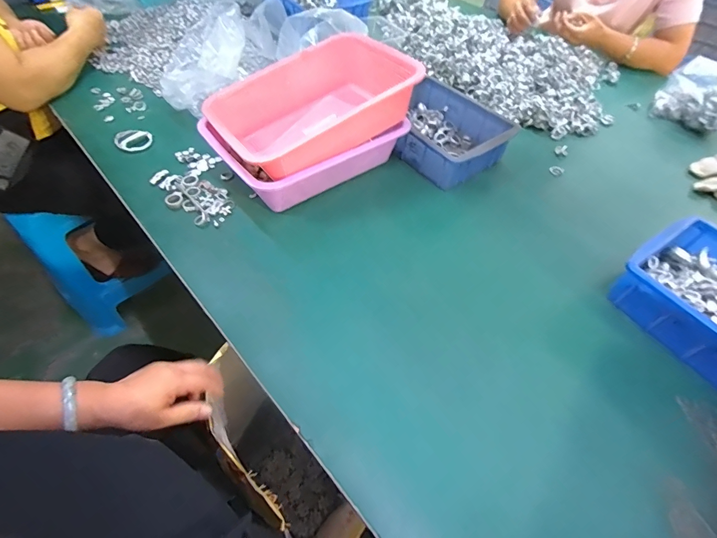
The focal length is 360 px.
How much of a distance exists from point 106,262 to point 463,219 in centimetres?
104.0

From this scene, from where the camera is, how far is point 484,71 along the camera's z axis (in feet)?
2.647

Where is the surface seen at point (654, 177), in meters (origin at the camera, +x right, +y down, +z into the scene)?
(0.563, -0.173, 0.679)

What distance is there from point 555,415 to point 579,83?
0.790 m

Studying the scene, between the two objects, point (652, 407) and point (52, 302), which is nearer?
point (652, 407)

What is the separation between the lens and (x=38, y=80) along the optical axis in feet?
2.246

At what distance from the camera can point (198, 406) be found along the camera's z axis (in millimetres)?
430

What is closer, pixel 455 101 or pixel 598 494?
pixel 598 494

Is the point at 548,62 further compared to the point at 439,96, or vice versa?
the point at 548,62

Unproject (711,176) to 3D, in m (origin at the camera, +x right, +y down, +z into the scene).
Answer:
(0.649, -0.170, 0.657)

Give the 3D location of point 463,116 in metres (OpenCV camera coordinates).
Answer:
(0.210, -0.303, 0.711)

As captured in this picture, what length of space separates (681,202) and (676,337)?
0.347m

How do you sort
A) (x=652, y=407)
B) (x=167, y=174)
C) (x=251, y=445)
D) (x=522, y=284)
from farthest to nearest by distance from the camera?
(x=251, y=445) > (x=167, y=174) > (x=522, y=284) > (x=652, y=407)

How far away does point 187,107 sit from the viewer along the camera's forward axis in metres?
0.682

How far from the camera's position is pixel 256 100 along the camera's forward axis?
0.612 metres

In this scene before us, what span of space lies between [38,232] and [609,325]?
1265mm

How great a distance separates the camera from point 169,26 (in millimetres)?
829

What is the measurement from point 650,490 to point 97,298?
135.0 cm

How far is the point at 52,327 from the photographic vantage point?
1.198 meters

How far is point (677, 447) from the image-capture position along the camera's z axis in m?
0.376

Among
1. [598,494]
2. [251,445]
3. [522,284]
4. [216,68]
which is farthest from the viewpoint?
[251,445]

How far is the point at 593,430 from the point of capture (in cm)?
38.6

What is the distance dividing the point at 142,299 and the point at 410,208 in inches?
40.17
